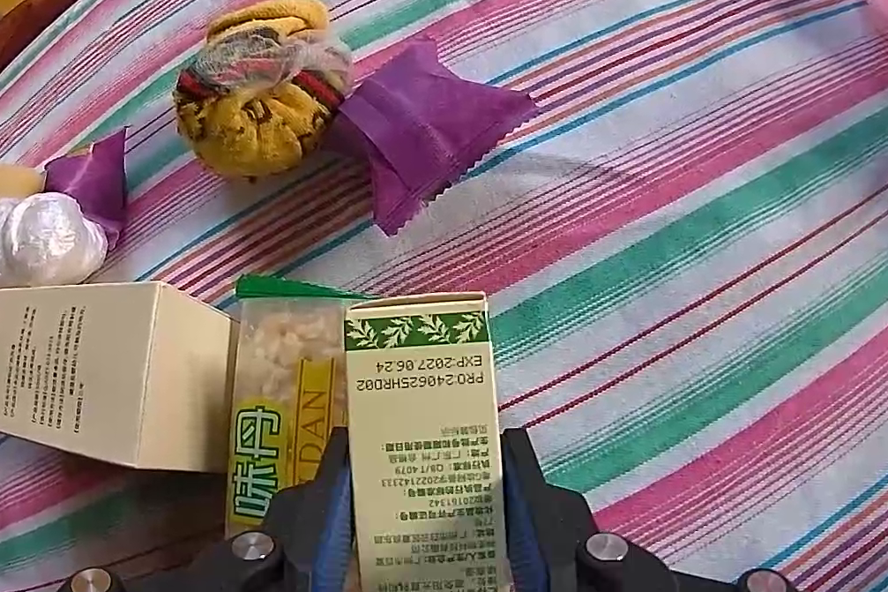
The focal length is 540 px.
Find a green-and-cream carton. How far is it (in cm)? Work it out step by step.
Pixel: (421, 460)
Opposite edges: (352, 472), (500, 462)
Span in pixels = √((500 - 352)² + (472 - 462)²) = 148 px
True span ≈ 2.9 cm
Depth = focal length · true span / span in pixels = 540 · 2.9 / 148 = 10.6 cm
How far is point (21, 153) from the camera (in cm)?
24.7
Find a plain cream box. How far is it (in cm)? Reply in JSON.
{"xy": [103, 380], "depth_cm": 12.6}
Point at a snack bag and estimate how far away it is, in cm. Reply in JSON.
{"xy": [279, 389], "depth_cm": 14.5}
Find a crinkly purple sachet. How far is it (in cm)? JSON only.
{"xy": [429, 124], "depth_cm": 14.7}
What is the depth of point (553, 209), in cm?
16.2
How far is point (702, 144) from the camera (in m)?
0.155
